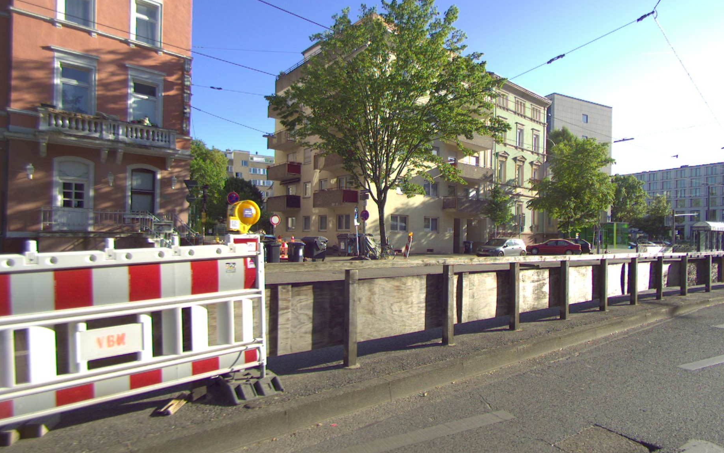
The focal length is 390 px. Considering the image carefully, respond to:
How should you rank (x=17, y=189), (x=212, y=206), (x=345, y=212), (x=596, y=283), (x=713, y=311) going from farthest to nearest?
(x=212, y=206) > (x=345, y=212) > (x=17, y=189) > (x=713, y=311) > (x=596, y=283)

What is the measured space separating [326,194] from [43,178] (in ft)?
51.9

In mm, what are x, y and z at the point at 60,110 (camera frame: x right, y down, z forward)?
(-11667, -4298, 15359)

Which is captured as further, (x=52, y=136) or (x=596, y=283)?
(x=52, y=136)

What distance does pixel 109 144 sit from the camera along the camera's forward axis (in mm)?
17147

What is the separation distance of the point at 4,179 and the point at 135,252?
5.30 m

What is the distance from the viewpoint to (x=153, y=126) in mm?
17452

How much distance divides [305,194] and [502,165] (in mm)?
19771

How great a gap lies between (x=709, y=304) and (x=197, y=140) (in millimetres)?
66948

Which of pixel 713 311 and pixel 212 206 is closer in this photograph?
pixel 713 311

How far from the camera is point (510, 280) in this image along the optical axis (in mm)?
5511

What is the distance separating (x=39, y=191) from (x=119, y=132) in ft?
12.1

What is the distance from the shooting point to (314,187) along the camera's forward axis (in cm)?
3202

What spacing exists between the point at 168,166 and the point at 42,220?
527 cm

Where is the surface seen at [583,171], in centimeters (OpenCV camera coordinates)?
(1946, -460, 3379)

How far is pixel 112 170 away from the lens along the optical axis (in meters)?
17.3

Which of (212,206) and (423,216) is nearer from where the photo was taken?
(423,216)

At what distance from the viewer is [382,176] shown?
79.0 feet

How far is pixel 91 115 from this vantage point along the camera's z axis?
15.9 meters

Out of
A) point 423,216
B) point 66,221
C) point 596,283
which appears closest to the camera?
point 596,283

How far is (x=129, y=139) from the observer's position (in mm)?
16808

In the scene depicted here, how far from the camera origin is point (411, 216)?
30.0m

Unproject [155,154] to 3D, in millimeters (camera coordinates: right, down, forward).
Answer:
(-9600, -3210, 18387)
